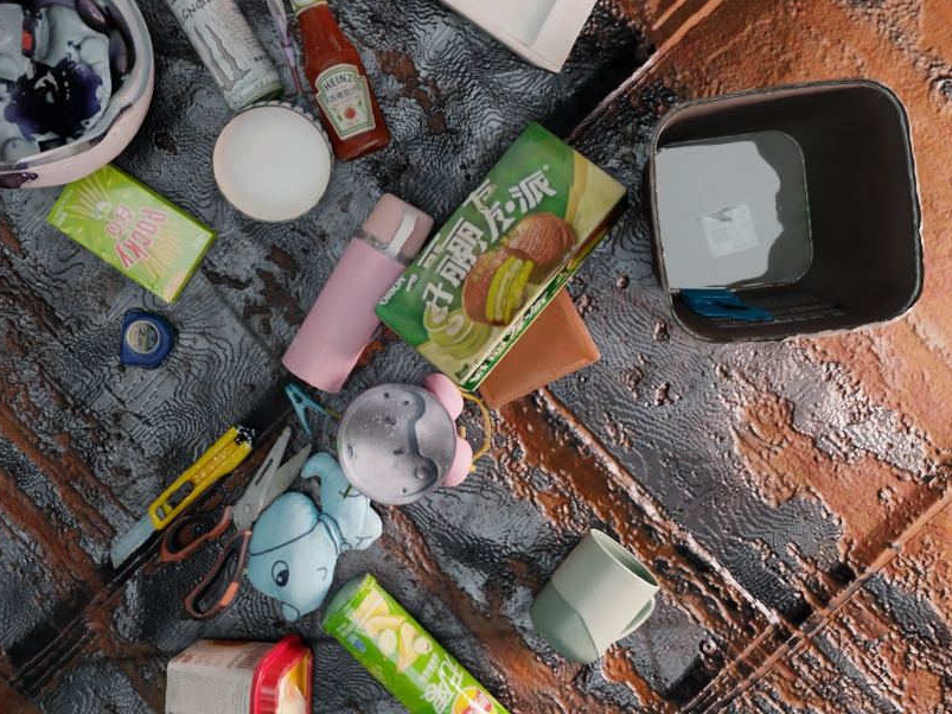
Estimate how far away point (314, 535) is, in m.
1.073
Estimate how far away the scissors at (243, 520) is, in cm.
110.5
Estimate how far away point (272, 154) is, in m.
1.027
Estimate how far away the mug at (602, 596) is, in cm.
105.6
